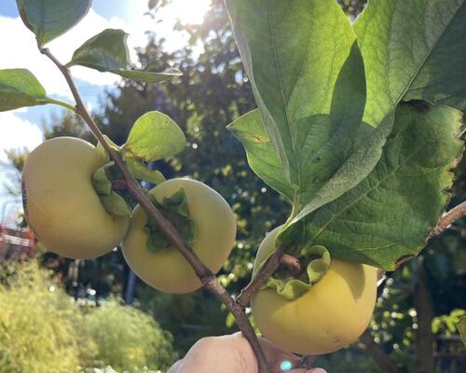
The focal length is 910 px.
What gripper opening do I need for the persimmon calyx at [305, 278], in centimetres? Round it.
4cm

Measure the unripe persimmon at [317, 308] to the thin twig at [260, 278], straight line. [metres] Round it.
0.04m

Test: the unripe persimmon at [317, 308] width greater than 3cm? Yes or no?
yes

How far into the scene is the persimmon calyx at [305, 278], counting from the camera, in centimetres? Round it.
51cm

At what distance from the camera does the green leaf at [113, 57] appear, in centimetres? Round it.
56cm

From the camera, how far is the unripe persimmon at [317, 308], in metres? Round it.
0.50m

